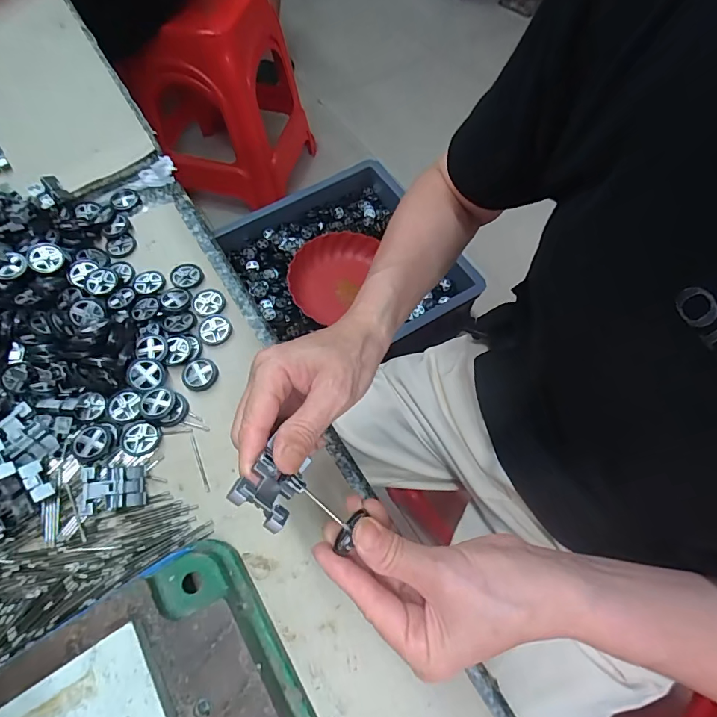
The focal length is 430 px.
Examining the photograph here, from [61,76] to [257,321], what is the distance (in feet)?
1.694

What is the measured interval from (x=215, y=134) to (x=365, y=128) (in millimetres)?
542

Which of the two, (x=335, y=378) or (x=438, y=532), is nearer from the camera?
(x=335, y=378)

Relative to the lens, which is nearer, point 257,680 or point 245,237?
point 257,680

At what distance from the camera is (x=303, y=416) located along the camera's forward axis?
24.3 centimetres

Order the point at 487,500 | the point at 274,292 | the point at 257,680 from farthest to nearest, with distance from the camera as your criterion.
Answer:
1. the point at 274,292
2. the point at 487,500
3. the point at 257,680

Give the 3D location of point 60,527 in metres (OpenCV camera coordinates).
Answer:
(-0.208, 0.118, 0.301)

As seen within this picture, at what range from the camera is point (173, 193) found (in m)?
0.440

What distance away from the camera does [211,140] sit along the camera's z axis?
4.852ft

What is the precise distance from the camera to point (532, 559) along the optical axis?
0.223 m

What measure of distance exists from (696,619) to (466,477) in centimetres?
23.6

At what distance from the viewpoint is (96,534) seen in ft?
0.978

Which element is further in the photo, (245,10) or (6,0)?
(245,10)

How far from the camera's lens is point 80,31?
535mm

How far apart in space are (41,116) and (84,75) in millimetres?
107

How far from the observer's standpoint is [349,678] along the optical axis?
262mm

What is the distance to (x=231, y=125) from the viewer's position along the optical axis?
3.601 ft

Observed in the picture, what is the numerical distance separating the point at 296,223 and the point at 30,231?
605mm

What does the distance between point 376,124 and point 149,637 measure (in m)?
1.752

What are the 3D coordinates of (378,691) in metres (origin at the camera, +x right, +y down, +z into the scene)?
(0.012, 0.199, 0.258)

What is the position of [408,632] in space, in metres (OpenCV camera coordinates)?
(0.025, 0.138, 0.216)

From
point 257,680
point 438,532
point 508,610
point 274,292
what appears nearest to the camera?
point 508,610

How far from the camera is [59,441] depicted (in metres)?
0.313
